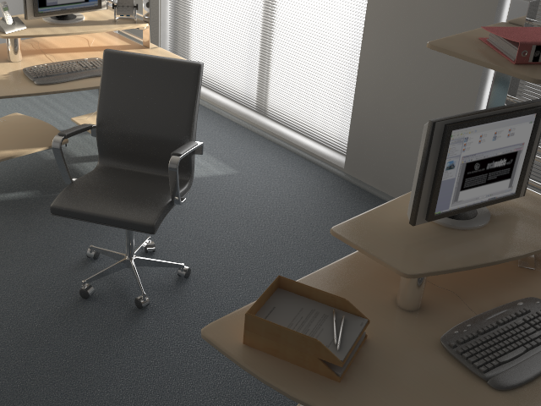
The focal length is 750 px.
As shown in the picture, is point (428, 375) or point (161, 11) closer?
point (428, 375)

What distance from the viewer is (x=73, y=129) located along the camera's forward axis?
335 centimetres

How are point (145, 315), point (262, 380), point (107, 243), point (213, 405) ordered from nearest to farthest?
point (262, 380), point (213, 405), point (145, 315), point (107, 243)

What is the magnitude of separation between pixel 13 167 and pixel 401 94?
2406 millimetres

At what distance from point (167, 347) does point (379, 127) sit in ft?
6.44

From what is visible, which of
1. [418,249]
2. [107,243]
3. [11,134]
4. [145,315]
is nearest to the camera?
[418,249]

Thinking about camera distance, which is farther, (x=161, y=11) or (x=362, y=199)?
(x=161, y=11)

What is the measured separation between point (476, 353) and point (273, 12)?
128 inches

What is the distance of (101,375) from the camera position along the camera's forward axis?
3.10m

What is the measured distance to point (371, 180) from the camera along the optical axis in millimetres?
4668

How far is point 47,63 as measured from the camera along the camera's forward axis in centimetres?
410

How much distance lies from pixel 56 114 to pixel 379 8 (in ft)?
8.09

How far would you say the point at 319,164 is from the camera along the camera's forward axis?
16.2 ft

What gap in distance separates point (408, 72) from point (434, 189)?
1.91 metres

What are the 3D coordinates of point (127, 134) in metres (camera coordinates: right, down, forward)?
(-0.68, -0.32, 3.52)

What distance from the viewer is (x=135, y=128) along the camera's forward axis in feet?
11.5

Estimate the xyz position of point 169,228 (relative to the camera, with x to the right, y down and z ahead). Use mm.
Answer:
(-559, 142, 4124)

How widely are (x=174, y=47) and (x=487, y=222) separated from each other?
380cm

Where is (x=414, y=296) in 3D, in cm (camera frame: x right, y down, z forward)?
(45, 30, 241)

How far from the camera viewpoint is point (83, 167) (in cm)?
466

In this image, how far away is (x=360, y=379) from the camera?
215 centimetres

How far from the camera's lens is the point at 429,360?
88.3 inches

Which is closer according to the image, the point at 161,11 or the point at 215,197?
the point at 215,197
